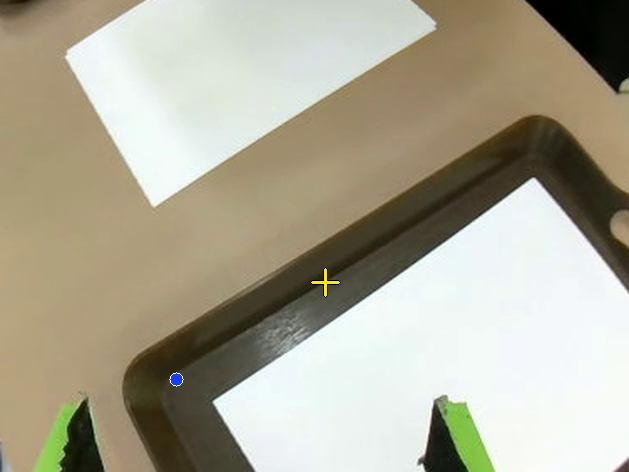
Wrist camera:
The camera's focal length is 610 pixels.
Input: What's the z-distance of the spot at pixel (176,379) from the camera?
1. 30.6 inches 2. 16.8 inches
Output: 2
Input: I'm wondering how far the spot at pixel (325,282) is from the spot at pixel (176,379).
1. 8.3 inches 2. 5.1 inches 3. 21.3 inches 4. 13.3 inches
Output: 2
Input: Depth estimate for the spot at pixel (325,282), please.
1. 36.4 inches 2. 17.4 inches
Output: 2
